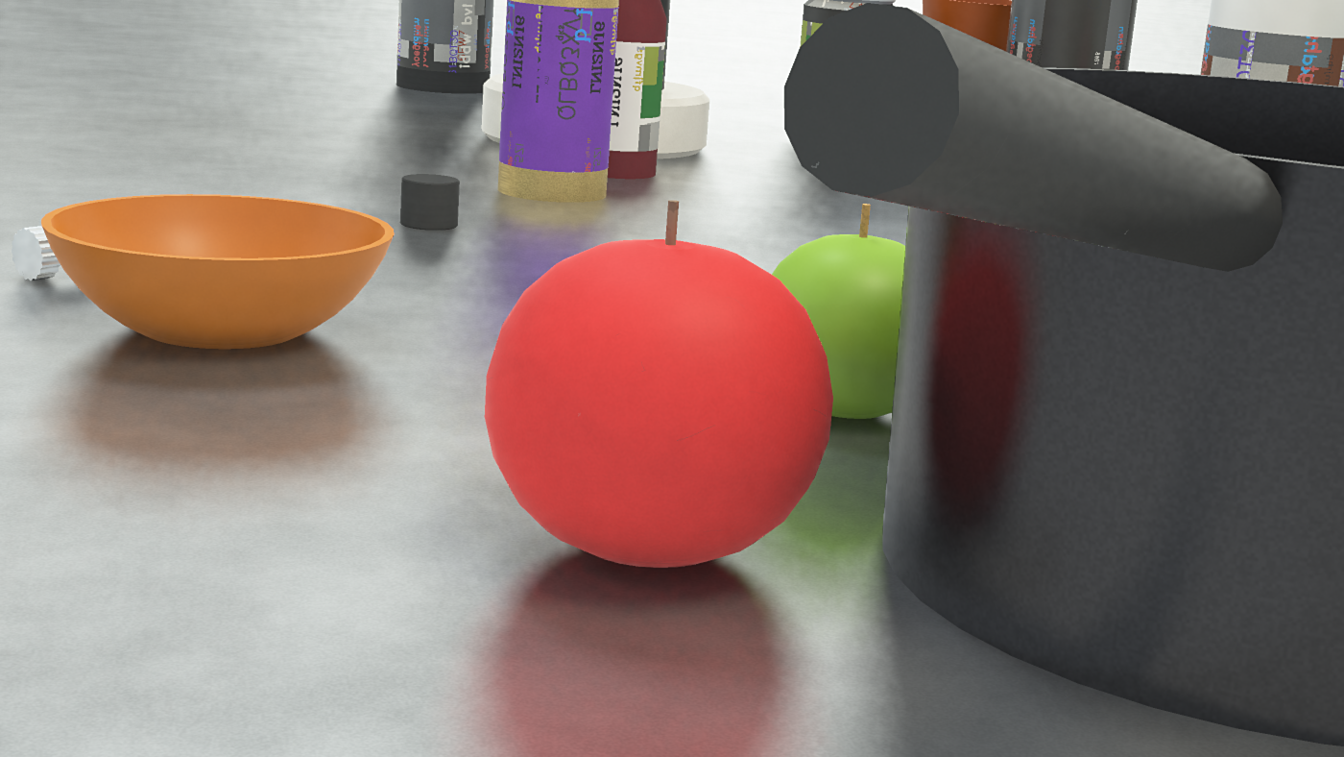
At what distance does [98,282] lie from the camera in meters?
0.585

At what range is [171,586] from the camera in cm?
41.1

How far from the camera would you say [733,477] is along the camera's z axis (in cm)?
41.1

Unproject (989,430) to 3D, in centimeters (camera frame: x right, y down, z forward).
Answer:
(6.9, 1.1, 40.6)

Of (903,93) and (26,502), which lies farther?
(26,502)

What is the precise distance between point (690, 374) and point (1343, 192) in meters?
0.138

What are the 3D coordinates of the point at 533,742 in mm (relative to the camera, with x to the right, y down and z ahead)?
(-26, 68, 351)

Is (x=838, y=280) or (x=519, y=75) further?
(x=519, y=75)

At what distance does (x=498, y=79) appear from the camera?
112.4 cm

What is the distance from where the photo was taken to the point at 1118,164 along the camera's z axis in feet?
0.853

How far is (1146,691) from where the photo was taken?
1.270 ft

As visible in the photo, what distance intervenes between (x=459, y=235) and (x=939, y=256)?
433 mm

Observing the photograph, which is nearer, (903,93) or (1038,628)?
(903,93)

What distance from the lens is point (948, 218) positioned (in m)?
0.416

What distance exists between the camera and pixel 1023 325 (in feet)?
1.292

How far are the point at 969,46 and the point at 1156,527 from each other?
18.9cm

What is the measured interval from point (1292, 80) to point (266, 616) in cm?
53.5

